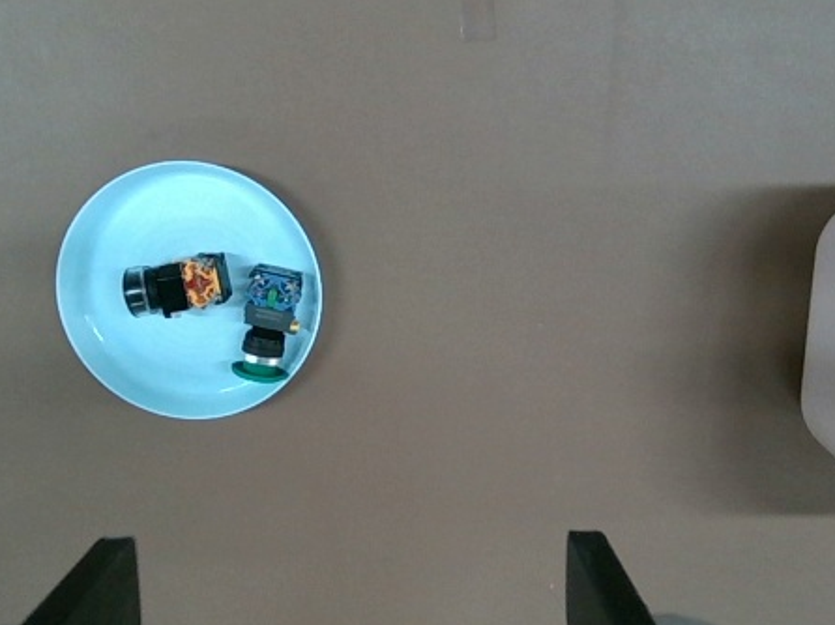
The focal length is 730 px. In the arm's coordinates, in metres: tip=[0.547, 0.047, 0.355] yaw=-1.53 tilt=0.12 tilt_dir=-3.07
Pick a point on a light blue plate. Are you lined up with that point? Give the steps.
Light blue plate: pixel (161, 214)
Spot straight below the gripper: (386, 257)
Gap right in the image ≈ -0.157 m
Gap up in the image ≈ 0.035 m
Image right, in the arm's axes = (cos(yaw), sin(yaw)) = (cos(-1.53), sin(-1.53)) = (0.041, -0.999)
Image up, in the arm's axes = (-sin(yaw), cos(yaw)) = (0.999, 0.041)
Move = gap right × image right + gap up × image up = -0.157 × (0.041, -0.999) + 0.035 × (0.999, 0.041) = (0.029, 0.158) m
Target = tip + move = (0.547, 0.047) + (0.029, 0.158) = (0.576, 0.205) m
Length of the move = √(0.029² + 0.158²) = 0.161 m
Lined up (within 0.02 m)? 0.161 ≥ 0.02, so no
